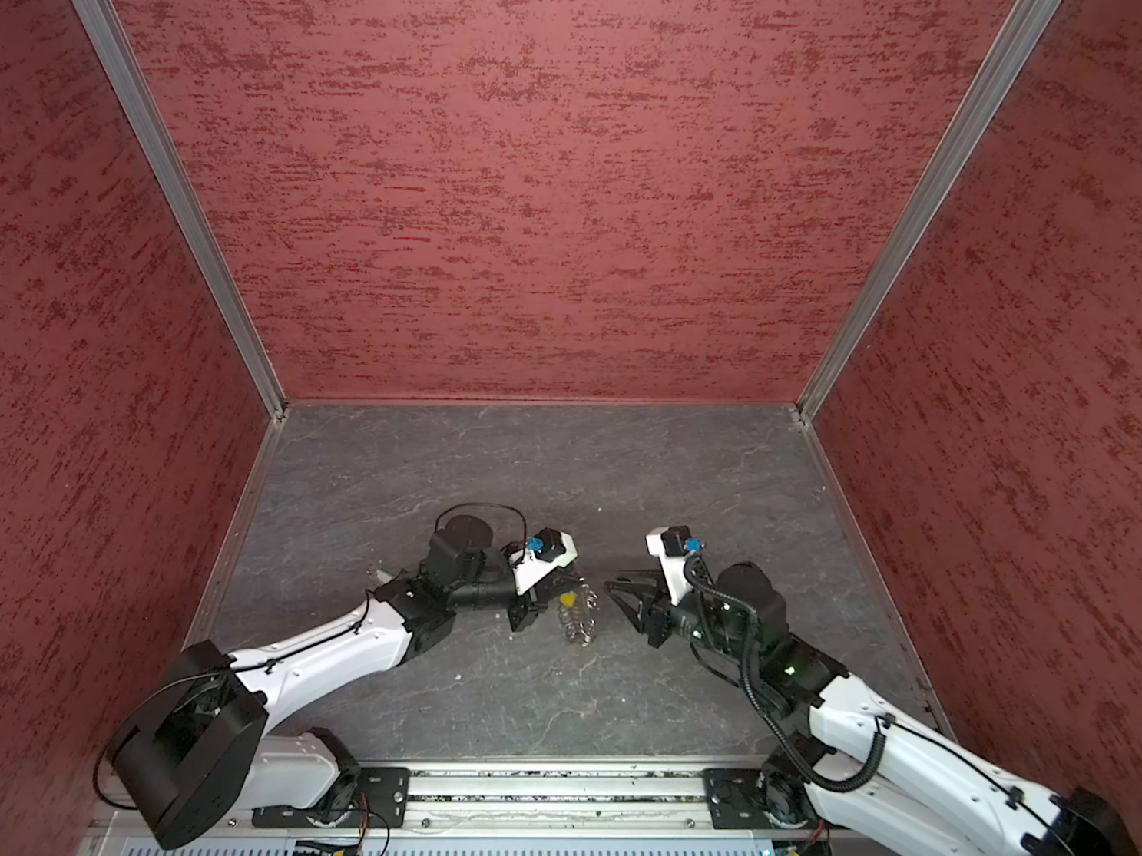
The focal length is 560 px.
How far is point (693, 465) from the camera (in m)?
1.135
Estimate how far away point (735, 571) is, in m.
0.630
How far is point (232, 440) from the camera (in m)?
1.102
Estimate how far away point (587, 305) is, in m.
1.069
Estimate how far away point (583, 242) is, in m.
0.968
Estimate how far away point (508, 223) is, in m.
0.943
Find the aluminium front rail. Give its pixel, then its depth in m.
(669, 801), 0.764 m
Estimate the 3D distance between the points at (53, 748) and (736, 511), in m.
1.085
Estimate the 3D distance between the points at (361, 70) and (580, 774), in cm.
103.5
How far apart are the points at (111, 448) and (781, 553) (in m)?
1.082
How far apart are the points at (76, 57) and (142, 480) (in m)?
0.559
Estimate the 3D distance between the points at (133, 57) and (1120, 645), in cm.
143.3
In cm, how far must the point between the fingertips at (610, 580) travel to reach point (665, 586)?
10.3
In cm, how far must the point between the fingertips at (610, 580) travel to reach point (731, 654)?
18.5
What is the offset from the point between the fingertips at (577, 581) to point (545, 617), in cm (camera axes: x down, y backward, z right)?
9.5, -15.6, -3.6
